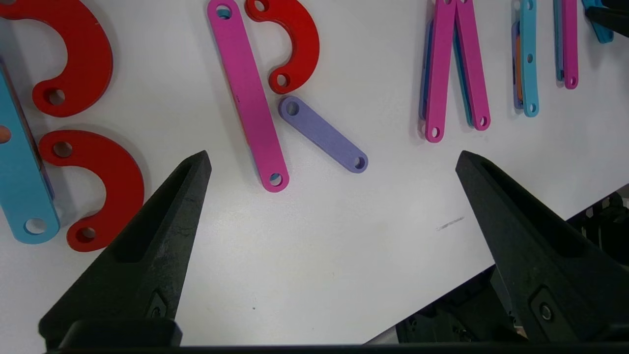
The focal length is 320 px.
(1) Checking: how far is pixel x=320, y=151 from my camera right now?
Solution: 24.9 cm.
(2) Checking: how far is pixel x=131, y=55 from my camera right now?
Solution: 18.8 cm.
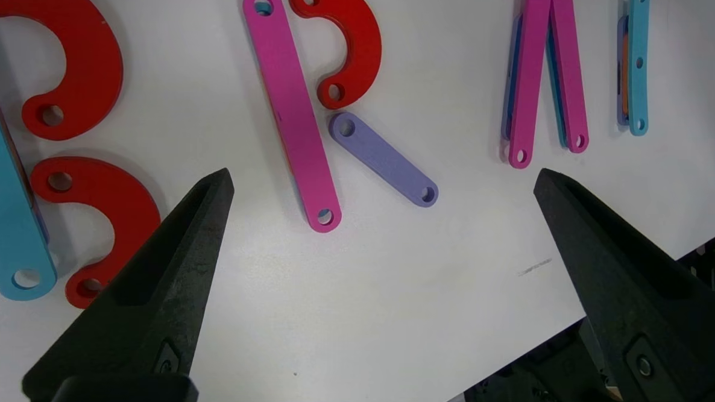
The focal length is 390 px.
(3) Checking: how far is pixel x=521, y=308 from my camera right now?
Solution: 31.8 cm.
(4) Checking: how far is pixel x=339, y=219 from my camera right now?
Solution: 22.5 cm.
